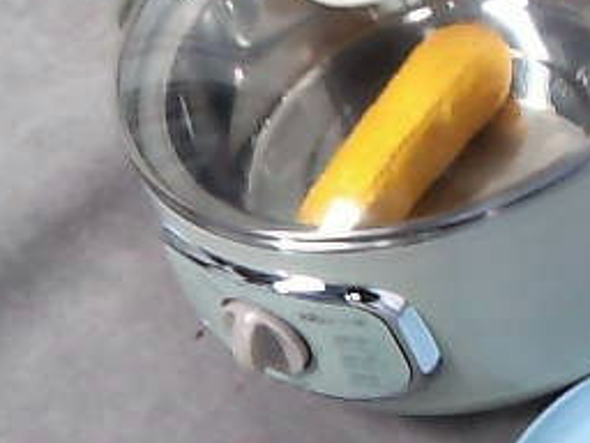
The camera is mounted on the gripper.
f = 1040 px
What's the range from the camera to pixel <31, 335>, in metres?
The camera is 0.554 metres from pixel <31, 335>.
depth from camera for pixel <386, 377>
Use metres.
The depth is 0.383 metres.
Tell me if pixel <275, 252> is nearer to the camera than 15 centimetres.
No
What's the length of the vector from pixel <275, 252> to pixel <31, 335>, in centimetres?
About 24.3 centimetres apart.
